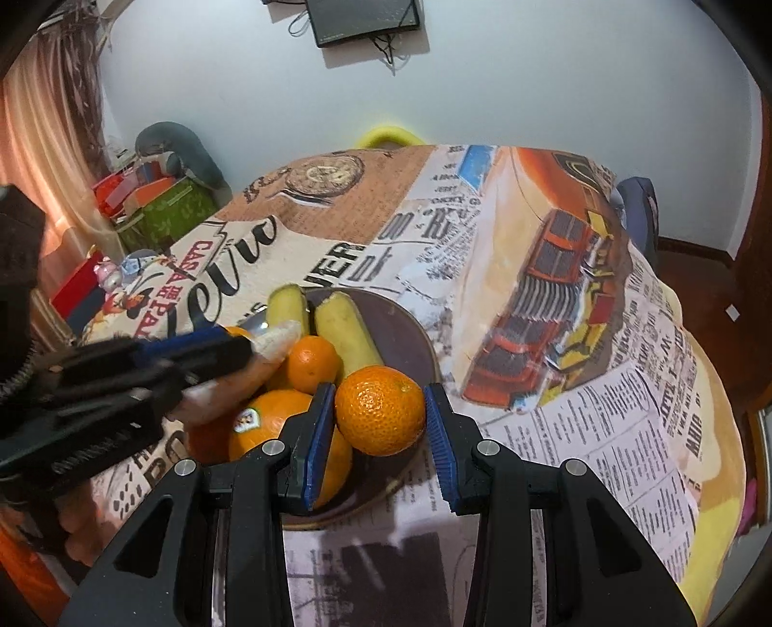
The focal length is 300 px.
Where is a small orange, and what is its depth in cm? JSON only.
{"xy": [380, 410], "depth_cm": 10.2}
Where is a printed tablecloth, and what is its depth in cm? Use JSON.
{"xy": [554, 299], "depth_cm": 21.7}
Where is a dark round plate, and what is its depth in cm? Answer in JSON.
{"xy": [405, 328], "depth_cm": 21.2}
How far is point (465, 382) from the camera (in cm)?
18.8
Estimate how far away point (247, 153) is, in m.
1.178
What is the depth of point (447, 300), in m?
0.242
